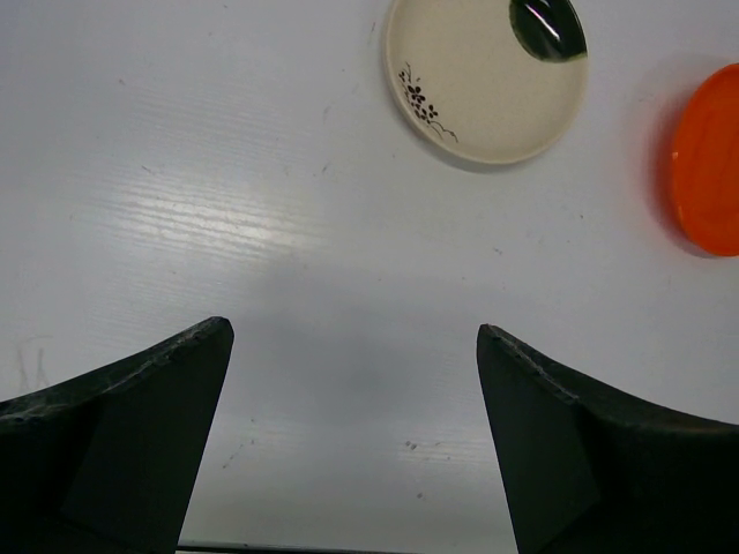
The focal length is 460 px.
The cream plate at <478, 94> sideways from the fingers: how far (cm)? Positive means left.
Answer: -8.3
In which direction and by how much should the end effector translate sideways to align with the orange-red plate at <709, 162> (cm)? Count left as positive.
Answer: -28.7
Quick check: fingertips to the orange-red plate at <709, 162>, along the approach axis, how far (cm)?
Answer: 23.4
